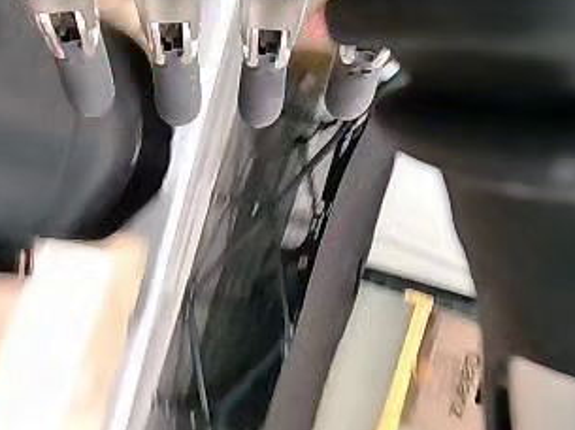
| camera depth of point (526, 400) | 0.08 metres |
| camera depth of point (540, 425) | 0.07 metres |
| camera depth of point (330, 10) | 0.07 metres |
